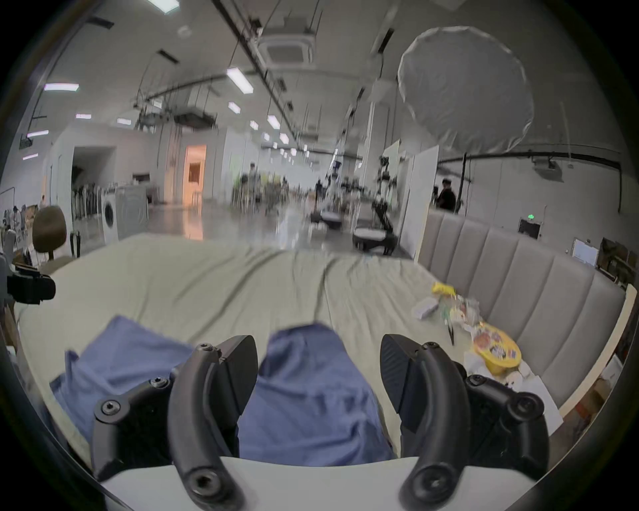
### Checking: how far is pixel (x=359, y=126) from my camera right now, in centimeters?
approximately 595.2 cm

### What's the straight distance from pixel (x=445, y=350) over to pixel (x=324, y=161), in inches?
approximately 288.5 in

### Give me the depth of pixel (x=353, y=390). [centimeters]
approximately 29.9 cm

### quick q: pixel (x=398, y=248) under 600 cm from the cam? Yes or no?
yes

